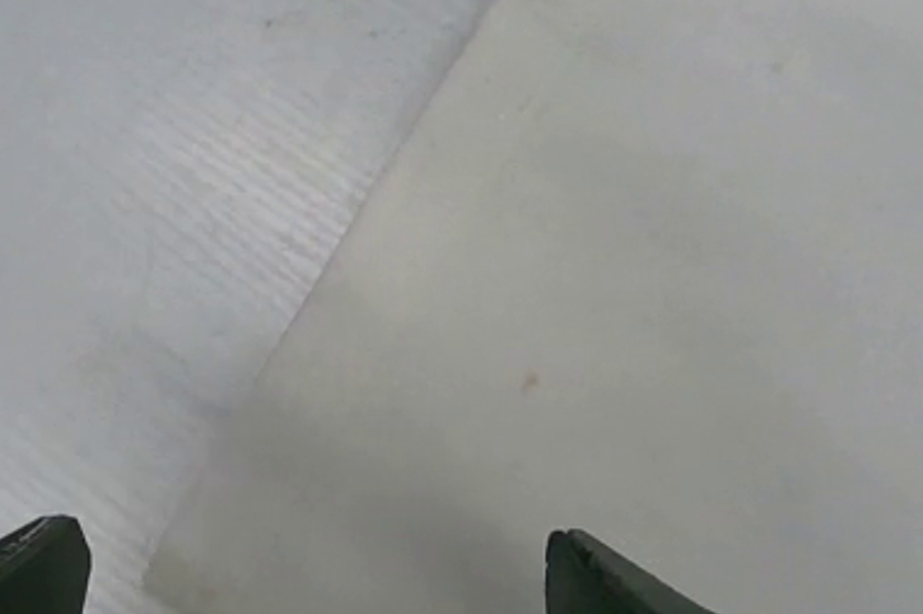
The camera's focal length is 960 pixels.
Query: How far forward must the end effector still travel before its fingertips come level with the spot at x=739, y=330? I need it in cm. Just the number.
Result: 6.9
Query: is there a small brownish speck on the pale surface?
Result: Yes, a small one.
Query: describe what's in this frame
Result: Two dark gripper fingertips poke in at the bottom over a pale grey surface, with a diagonal edge separating a plain greyish area from a lighter, streaky one on the left.
Query: Estimate the left/right move needed to align the gripper with the spot at x=739, y=330. I need it in cm.
Result: 9.0 right
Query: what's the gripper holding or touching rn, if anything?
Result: The gripper doesn't appear to be holding anything.
